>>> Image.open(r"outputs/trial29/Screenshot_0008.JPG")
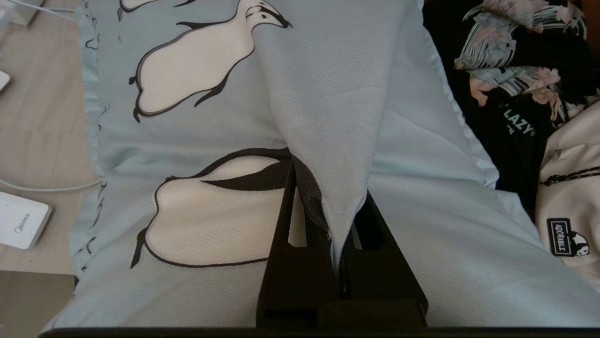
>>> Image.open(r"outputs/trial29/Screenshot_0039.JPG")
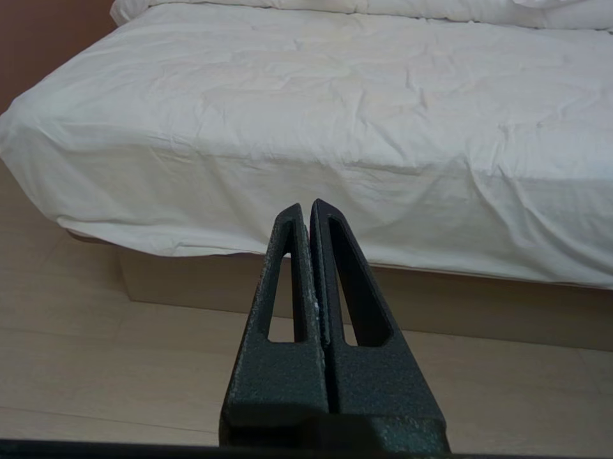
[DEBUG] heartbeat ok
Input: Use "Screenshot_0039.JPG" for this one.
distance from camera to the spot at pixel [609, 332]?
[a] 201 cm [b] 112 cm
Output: b
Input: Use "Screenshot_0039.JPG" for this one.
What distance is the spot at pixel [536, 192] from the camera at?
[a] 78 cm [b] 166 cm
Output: a
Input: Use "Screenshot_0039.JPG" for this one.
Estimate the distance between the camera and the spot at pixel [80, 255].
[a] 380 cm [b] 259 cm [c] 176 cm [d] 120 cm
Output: d
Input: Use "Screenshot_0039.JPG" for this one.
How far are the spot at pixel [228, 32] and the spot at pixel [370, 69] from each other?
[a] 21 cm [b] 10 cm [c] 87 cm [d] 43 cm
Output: d
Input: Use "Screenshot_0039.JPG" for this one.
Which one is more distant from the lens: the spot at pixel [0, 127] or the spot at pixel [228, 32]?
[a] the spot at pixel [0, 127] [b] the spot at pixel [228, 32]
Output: b
